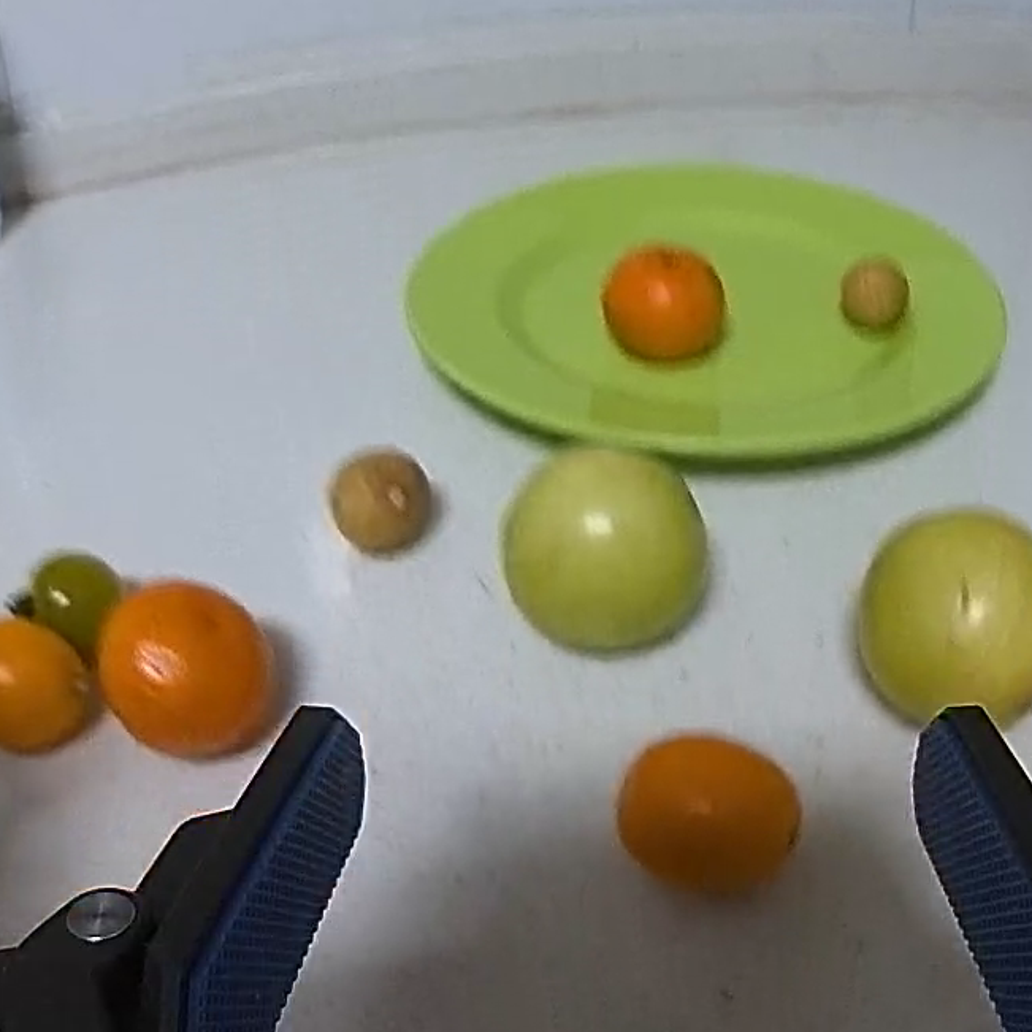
Prompt: In physical terms, which is narrower: the big pale green round fruit near 603,533 or the small brown fruit near 382,496?
Response: the small brown fruit

Prompt: Pretend the robot grabs the big pale green round fruit near 603,533 and brings it to the small brown fruit near 382,496. Does the gripper carry it left or right in the frame?
Response: left

Prompt: what move in the camera's directions, left/right, up/down and forward/back, gets the lime-green plate near 506,317 to where the small brown fruit near 382,496 is?
Response: left by 1.9 cm, down by 6.1 cm, back by 10.0 cm

Prompt: Measured from the lime-green plate near 506,317, is the big pale green round fruit near 603,533 up or down in the camera frame?
Response: down

Prompt: Taking the big pale green round fruit near 603,533 as the reference, is the lime-green plate near 506,317 farther or closer from the camera's point of view?
Response: farther

